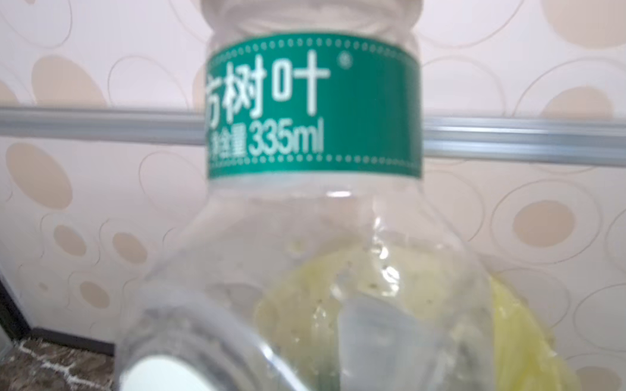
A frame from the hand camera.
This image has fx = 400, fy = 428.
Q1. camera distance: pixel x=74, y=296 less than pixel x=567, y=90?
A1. No

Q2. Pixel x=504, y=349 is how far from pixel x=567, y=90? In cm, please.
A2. 23.2

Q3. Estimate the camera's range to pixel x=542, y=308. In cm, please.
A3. 47.5

